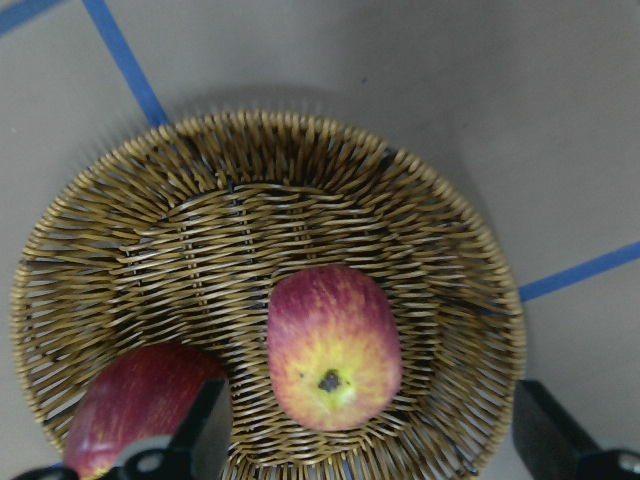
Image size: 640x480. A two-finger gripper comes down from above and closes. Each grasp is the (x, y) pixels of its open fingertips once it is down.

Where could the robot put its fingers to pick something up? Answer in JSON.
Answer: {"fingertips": [[248, 342], [421, 338]]}

